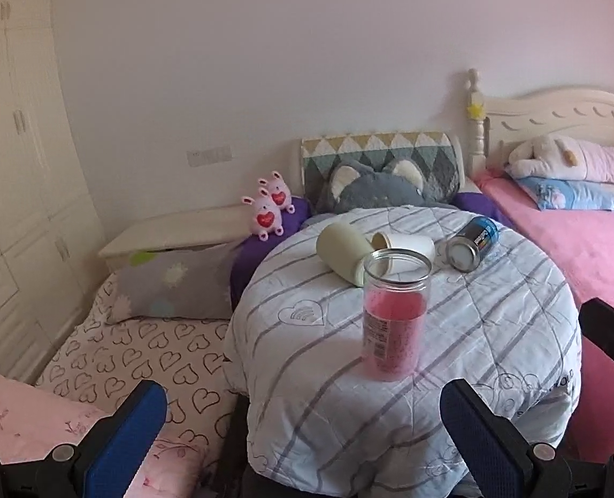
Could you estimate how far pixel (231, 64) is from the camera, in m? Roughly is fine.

1.4 m

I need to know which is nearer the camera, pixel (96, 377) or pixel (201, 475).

pixel (201, 475)

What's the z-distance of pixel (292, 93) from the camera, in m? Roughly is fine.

1.4 m

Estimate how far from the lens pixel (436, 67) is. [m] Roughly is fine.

1.2 m

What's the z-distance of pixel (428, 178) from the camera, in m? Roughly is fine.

1.3 m

